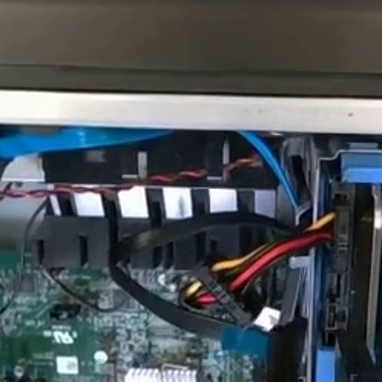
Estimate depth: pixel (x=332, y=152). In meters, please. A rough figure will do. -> 0.21 m
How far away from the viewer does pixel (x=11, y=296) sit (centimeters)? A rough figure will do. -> 39 cm
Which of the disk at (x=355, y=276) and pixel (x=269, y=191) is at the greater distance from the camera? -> pixel (x=269, y=191)
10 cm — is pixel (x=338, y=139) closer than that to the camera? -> no
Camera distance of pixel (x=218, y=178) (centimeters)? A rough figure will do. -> 26 cm
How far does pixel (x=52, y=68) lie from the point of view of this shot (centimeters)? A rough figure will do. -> 20 cm
